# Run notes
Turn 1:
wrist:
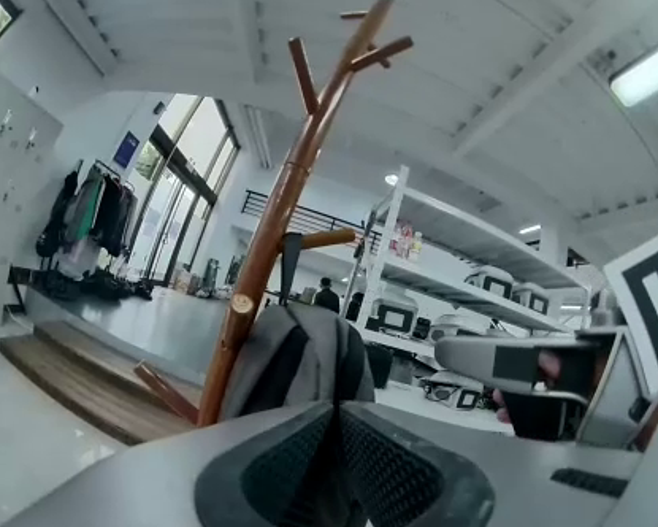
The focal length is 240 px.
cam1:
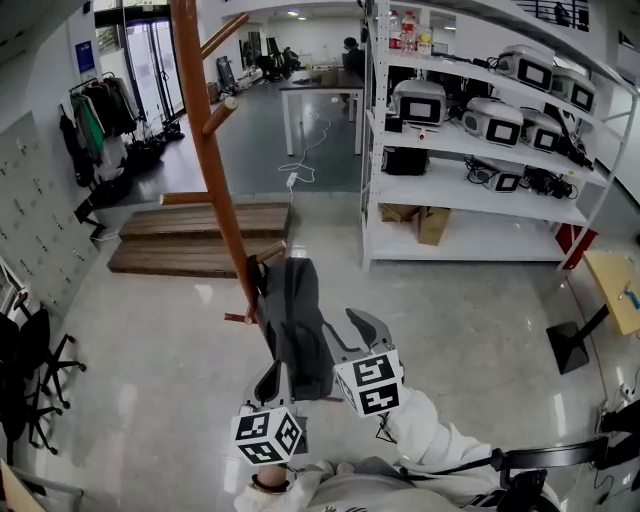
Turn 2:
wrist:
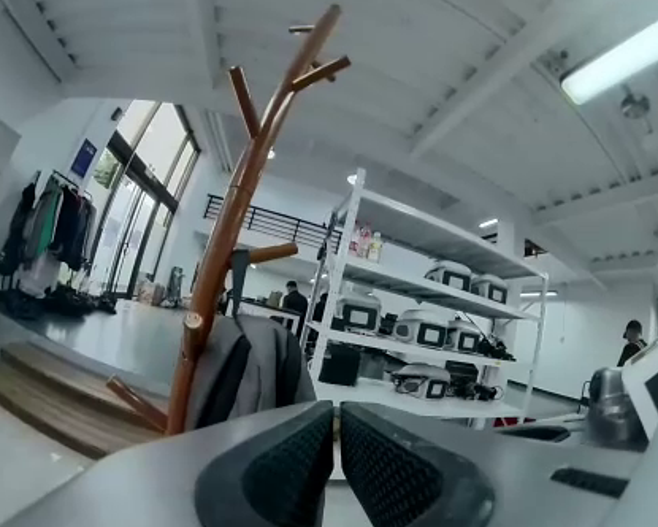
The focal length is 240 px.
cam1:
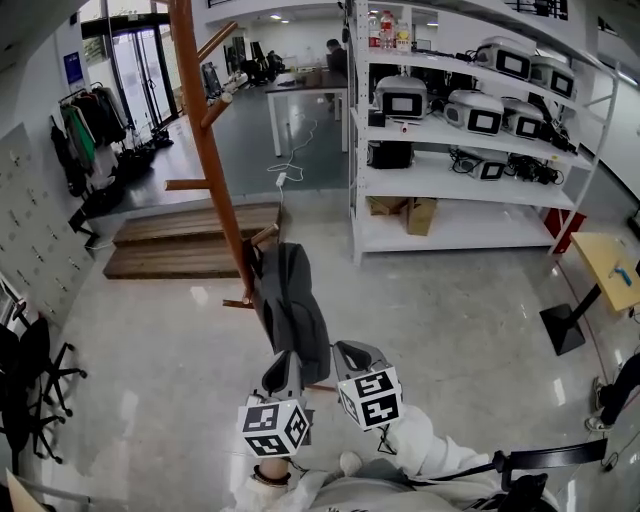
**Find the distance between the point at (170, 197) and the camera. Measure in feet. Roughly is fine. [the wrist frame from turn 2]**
Around 17 feet.

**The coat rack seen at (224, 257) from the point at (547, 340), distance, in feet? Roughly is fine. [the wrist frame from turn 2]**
Around 21 feet.

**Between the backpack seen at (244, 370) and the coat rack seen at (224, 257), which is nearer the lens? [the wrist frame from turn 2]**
The backpack.

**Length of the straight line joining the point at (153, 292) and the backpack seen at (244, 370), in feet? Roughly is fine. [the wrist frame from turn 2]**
Around 20 feet.

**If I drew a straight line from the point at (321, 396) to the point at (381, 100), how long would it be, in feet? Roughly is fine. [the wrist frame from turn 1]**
Around 8 feet.

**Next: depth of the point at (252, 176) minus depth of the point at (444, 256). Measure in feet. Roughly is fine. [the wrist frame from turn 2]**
Around -6 feet.

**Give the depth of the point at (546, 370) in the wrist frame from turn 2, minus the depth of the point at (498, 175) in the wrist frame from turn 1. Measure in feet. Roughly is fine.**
6 feet.

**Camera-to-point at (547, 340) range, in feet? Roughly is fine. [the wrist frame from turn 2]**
Around 13 feet.

